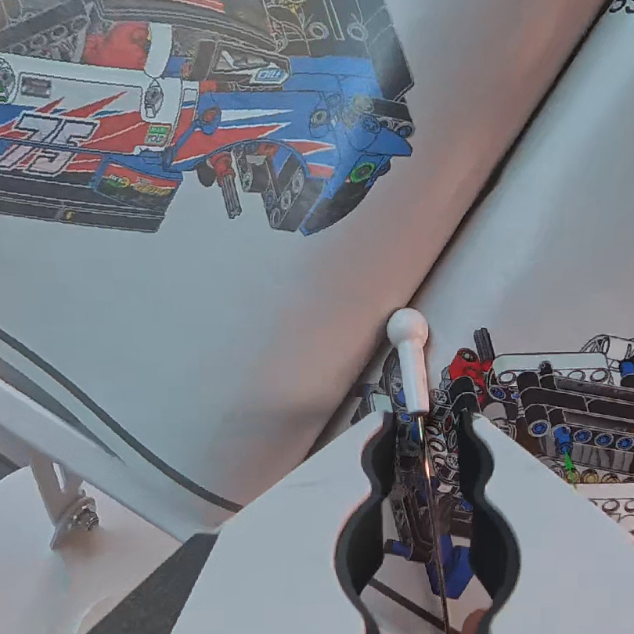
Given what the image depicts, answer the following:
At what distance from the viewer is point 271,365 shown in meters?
0.15

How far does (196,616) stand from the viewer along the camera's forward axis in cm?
7.8

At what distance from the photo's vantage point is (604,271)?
142 millimetres

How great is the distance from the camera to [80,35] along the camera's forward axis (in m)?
0.19

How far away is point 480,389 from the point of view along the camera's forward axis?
14.8 centimetres

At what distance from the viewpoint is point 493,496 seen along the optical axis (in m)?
0.10
